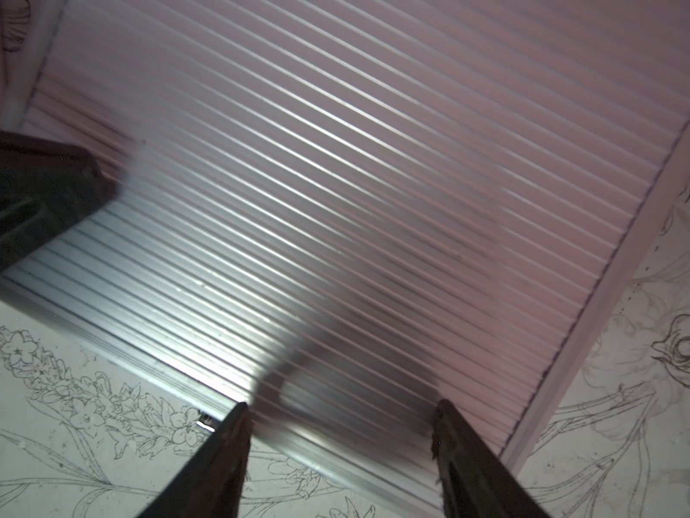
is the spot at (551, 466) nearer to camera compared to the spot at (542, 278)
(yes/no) No
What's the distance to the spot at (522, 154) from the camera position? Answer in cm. 9.2
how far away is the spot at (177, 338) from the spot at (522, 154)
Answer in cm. 12.7
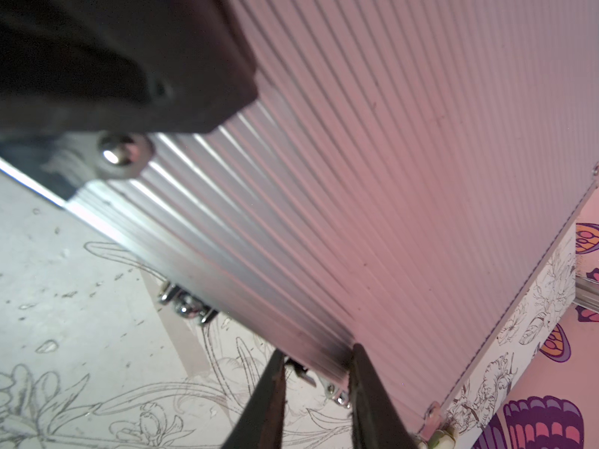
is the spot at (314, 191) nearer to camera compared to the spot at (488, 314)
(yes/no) Yes
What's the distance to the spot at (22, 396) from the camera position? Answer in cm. 11.2
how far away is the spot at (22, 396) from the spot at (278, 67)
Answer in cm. 15.6
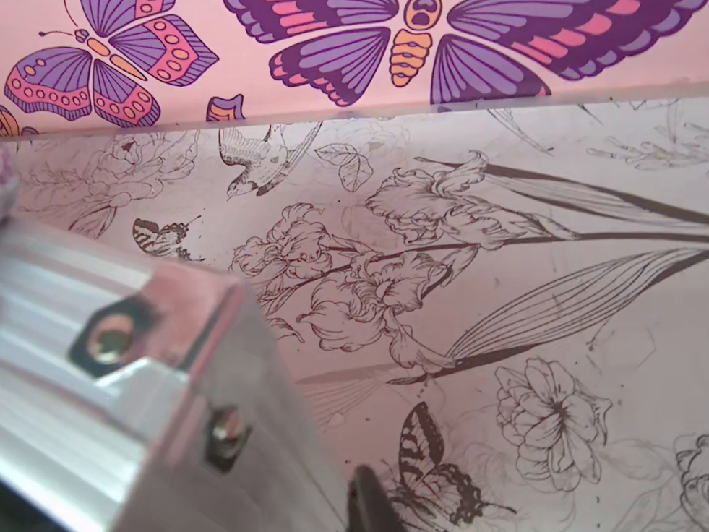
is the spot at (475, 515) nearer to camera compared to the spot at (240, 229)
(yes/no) Yes
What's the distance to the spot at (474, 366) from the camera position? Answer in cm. 30.8
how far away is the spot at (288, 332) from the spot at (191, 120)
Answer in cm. 31.0
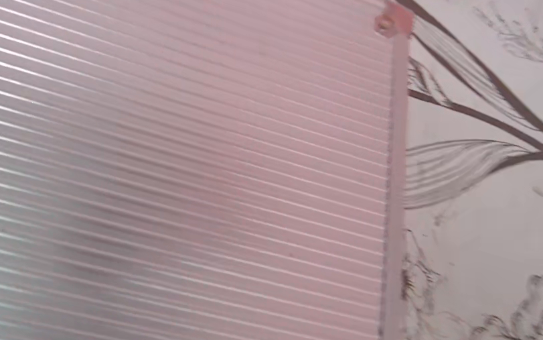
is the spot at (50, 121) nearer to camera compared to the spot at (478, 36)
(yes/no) Yes
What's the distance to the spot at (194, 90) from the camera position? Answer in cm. 20.0
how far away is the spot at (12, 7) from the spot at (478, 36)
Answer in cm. 31.4
